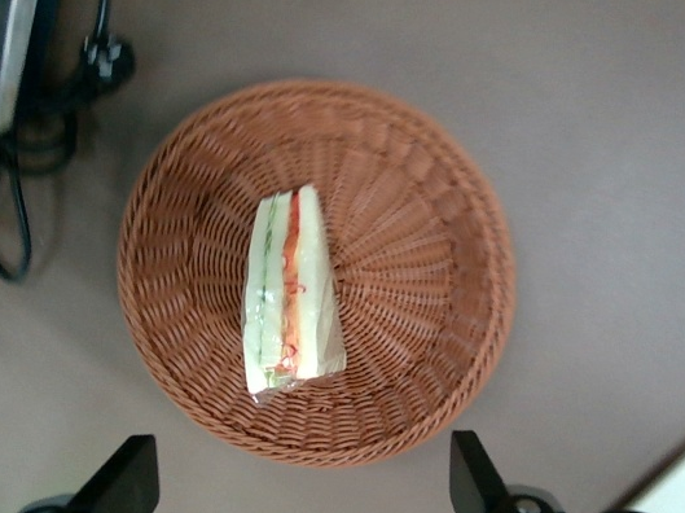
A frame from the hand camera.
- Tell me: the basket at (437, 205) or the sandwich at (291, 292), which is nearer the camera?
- I'd say the sandwich.
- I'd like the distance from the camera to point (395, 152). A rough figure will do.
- The camera is 37 cm from point (395, 152).
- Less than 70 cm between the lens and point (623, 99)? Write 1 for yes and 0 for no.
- 1
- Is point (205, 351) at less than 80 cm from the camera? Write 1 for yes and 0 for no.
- 1
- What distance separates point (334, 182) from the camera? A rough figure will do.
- Roughly 39 cm.
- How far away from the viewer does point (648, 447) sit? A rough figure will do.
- The depth is 42 cm.
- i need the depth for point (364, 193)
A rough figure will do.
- Roughly 39 cm.
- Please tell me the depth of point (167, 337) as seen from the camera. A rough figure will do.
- About 41 cm from the camera.
